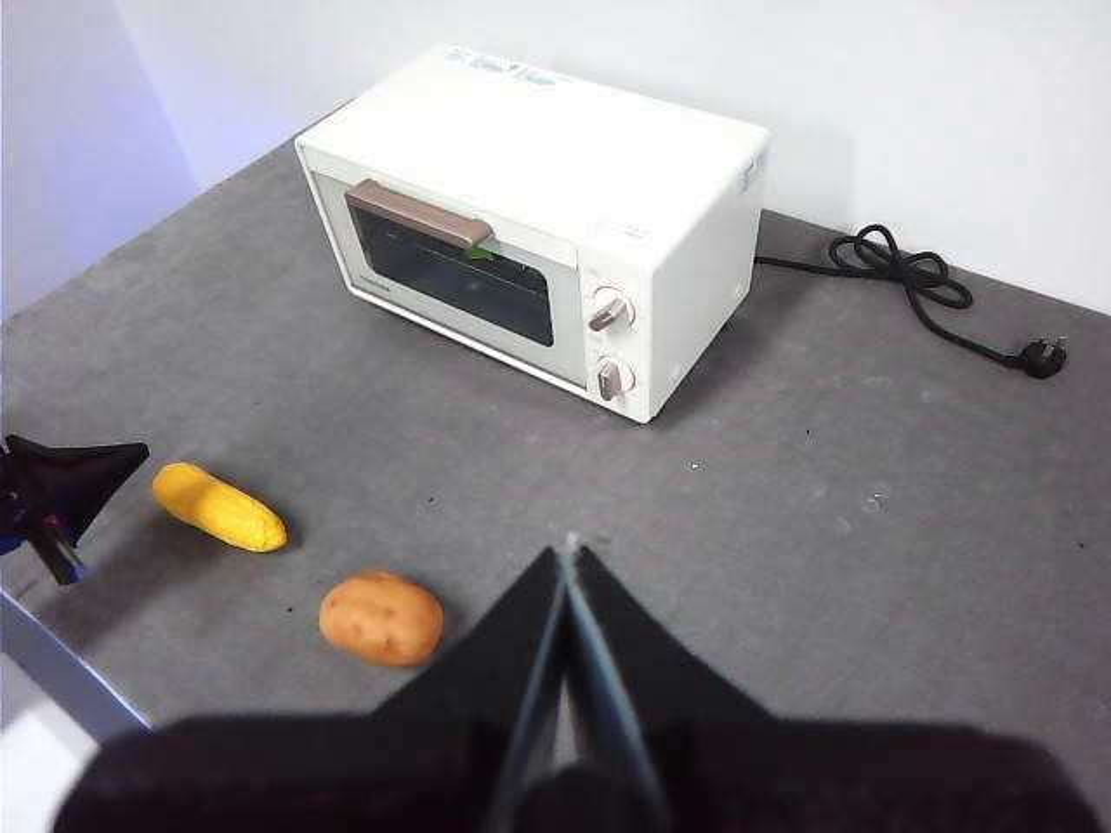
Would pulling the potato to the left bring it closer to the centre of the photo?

no

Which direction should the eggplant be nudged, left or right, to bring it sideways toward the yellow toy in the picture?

left

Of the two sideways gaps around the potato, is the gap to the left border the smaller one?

yes

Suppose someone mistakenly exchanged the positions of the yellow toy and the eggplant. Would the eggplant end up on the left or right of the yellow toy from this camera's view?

left

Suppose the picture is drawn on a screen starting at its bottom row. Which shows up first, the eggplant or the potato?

the potato

